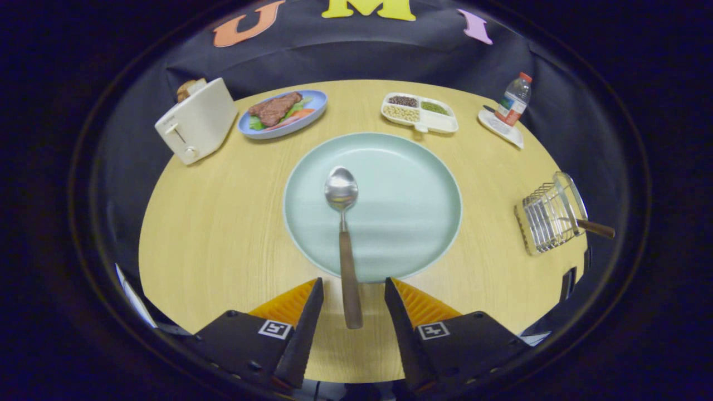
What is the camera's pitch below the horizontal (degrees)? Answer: 62
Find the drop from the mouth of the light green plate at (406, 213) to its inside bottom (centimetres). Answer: 2.1
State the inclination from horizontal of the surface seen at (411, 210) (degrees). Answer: 3
